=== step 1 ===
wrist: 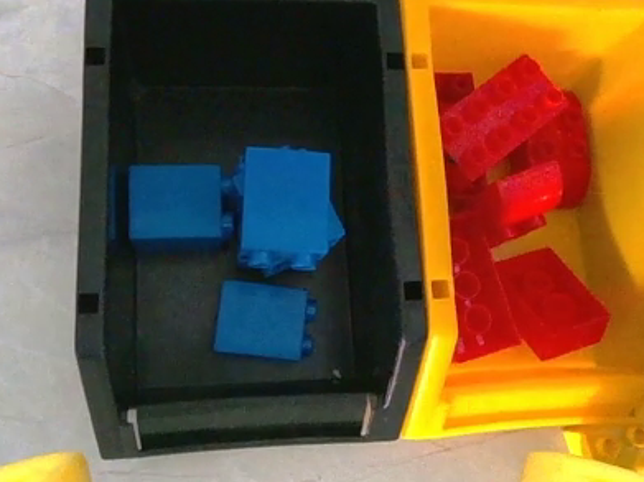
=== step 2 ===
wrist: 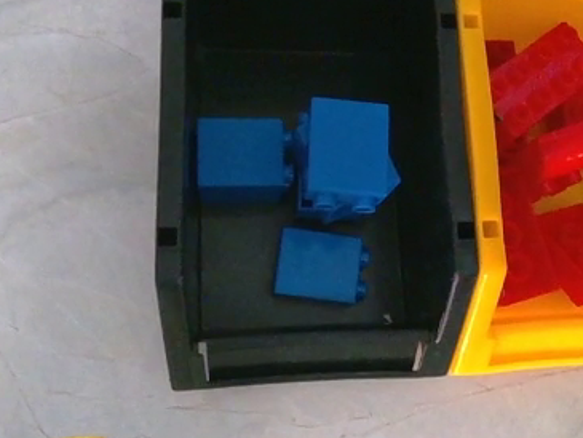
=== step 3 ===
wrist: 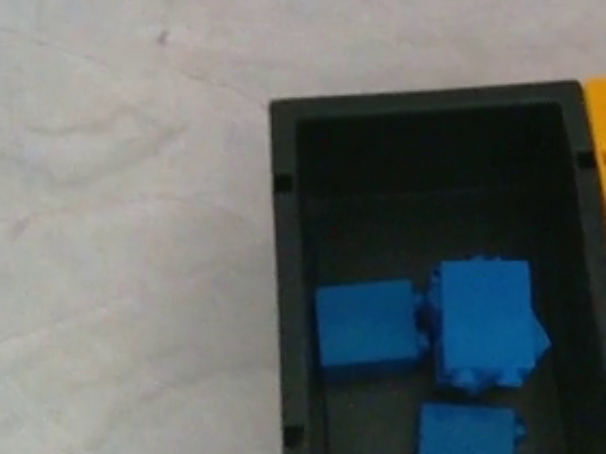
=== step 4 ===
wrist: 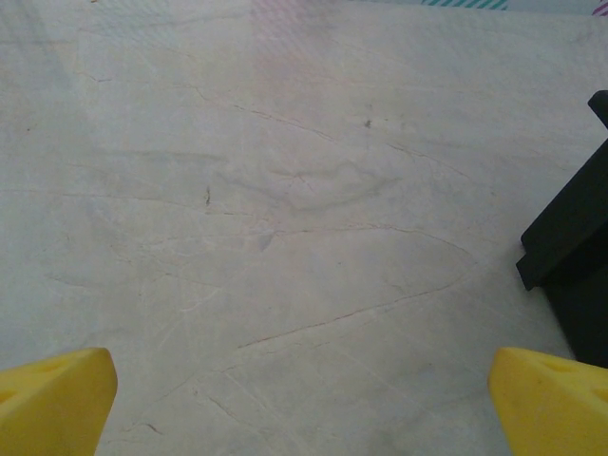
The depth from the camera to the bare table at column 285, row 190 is 0.202 m.
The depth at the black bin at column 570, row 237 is 0.148 m.
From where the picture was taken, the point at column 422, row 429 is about 0.134 m away.
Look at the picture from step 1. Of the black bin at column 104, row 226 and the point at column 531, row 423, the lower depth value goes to the black bin at column 104, row 226.
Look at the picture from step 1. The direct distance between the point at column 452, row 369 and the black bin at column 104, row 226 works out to 0.164 m.
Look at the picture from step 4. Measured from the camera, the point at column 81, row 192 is 0.194 m away.
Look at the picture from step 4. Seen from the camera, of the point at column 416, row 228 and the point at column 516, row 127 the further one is the point at column 516, row 127.
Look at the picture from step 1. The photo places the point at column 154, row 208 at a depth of 0.266 m.
